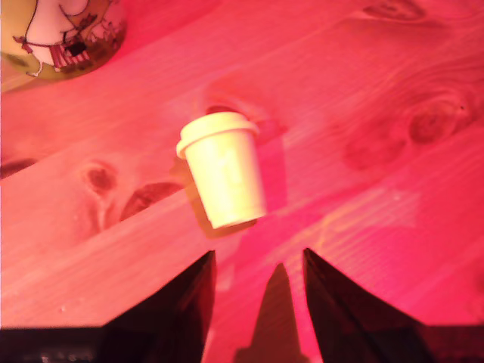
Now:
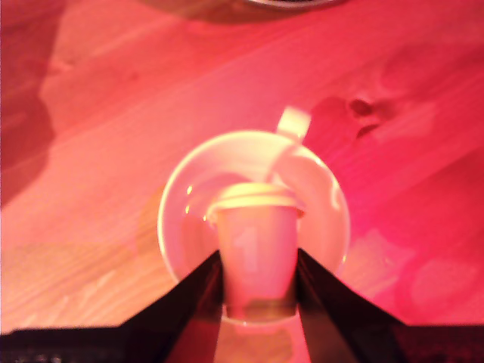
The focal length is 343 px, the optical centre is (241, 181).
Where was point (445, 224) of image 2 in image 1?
[298, 18]
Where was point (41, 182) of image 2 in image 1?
out of view
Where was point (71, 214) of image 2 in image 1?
out of view
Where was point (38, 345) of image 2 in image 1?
on the gripper
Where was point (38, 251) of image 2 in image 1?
out of view
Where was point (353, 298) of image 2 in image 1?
on the gripper
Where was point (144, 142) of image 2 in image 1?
out of view
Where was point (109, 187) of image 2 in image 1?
out of view
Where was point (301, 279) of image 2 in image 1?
on the gripper
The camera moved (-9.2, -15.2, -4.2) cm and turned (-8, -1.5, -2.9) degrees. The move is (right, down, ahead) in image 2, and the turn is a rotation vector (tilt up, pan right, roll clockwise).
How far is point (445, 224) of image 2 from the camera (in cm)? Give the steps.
In image 1: (298, 18)
Lens distortion: small
Without the rotation = (298, 18) rotated by (8, 1.5, 2.9) degrees = (323, -43)
Disparity in y = -43 - 224 = -267 px
Pixels from centre = -43 - 181 = -224 px
Depth = (focal length × move down - pixels from centre × move ahead) / disparity = (343 × (-15.2) - (-224) × (-4.2)) / (-267) = (-5213.6 - 940.8) / (-267) = -6154.4 / (-267) = 23.1 cm
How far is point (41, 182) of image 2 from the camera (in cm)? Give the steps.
In image 1: out of view, so can't triangulate
Depth by eye ≈ 22.3 cm
